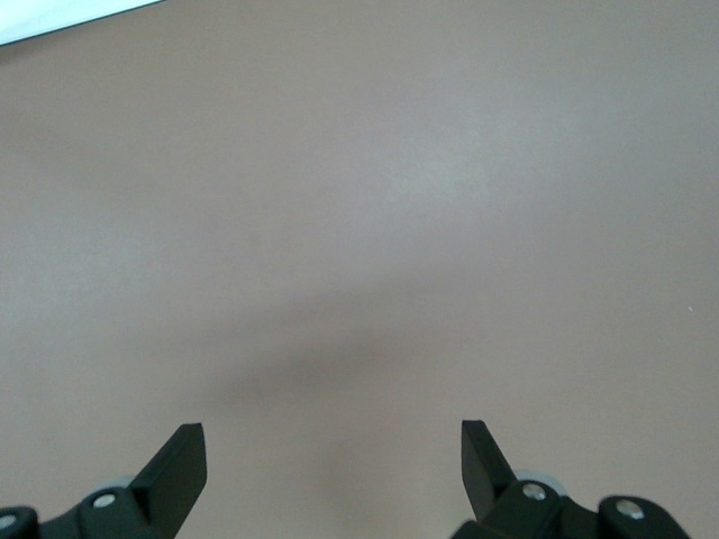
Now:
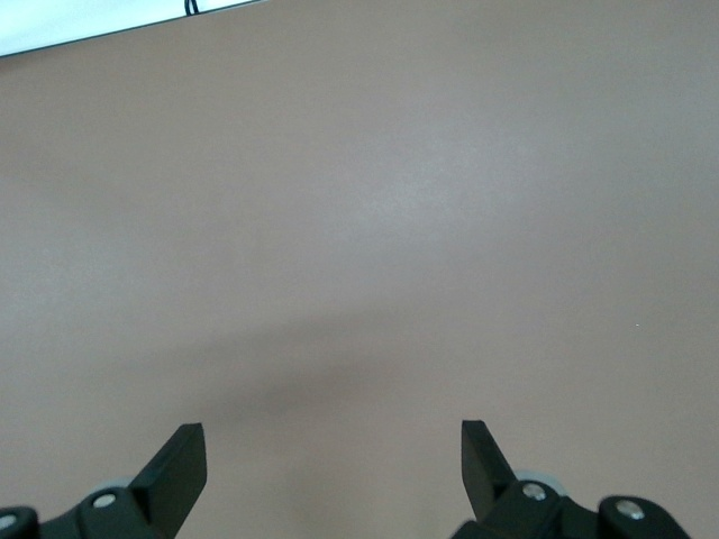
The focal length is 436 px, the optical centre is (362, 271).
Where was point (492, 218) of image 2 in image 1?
[532, 196]
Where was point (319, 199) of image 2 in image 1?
[347, 179]
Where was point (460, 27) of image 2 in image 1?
out of view
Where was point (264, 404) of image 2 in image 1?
[294, 391]
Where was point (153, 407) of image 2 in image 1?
[184, 392]
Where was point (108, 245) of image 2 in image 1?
[134, 231]
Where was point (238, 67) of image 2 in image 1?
[260, 41]
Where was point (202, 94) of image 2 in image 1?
[224, 72]
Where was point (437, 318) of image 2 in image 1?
[472, 302]
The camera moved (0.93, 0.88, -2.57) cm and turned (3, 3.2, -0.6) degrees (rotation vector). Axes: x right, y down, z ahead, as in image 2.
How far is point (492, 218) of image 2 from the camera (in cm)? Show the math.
Same point in image 1: (532, 196)
Lens distortion: small
With the camera's turn undone = (532, 196) rotated by (-3, -3.2, 0.6) degrees = (504, 222)
Parallax in x = 504 - 492 = 12 px
Pixels from centre = 504 - 362 = 142 px
Depth = (focal length × move right - pixels from centre × move ahead) / parallax = (436 × 0.93 - 142 × (-2.57)) / 12 = (405.48 - (-364.94)) / 12 = 770.42 / 12 = 64.2 cm
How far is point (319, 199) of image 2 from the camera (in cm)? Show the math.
Same point in image 1: (347, 179)
Lens distortion: small
With the camera's turn undone = (347, 179) rotated by (-3, -3.2, 0.6) degrees = (324, 202)
Parallax in x = 324 - 319 = 5 px, too small to triangulate
Estimated depth ≈ 64.7 cm
